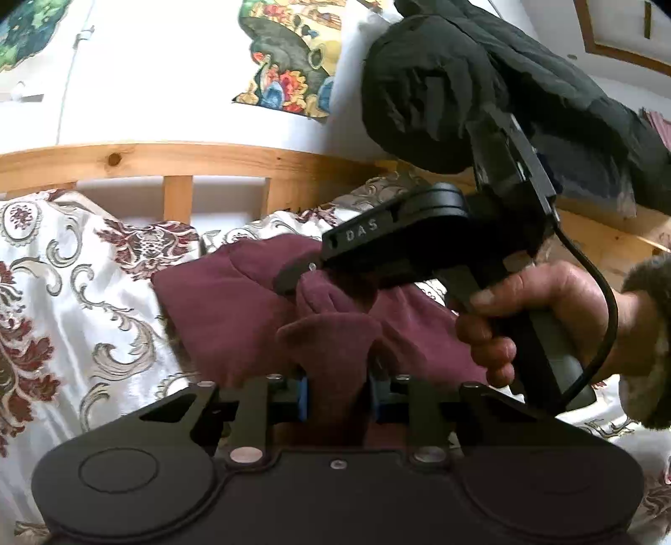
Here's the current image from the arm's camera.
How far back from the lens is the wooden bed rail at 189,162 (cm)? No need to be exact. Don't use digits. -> forty-one centimetres
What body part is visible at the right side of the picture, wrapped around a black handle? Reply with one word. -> Hand
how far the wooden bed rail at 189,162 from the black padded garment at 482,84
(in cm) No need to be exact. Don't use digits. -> forty-seven centimetres
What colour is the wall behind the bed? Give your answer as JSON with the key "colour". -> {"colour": "white"}
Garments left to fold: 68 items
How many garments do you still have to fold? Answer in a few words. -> 68 items
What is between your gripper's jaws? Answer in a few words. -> Maroon fabric
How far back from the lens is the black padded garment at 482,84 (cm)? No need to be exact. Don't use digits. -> thirty-eight centimetres
